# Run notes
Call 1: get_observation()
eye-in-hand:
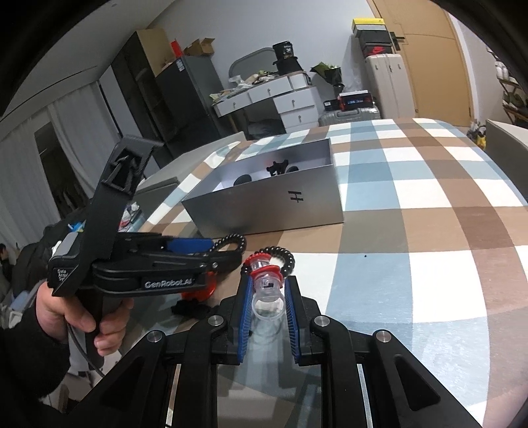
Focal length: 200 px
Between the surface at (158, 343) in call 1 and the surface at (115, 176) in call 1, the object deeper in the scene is the surface at (115, 176) in call 1.
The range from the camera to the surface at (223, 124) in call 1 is 1941 mm.
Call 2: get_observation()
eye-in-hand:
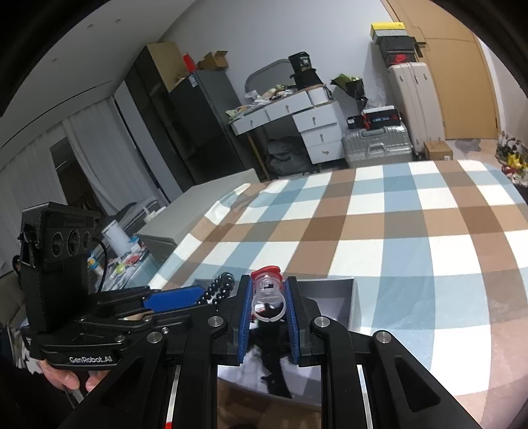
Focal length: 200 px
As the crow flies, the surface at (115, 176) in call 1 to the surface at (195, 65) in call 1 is 2319 mm.
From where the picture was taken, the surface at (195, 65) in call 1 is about 1518 mm away.
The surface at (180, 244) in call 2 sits 447 mm from the camera.
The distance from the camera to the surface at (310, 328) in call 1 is 76 mm.
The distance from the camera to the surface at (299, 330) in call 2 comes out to 73 mm.
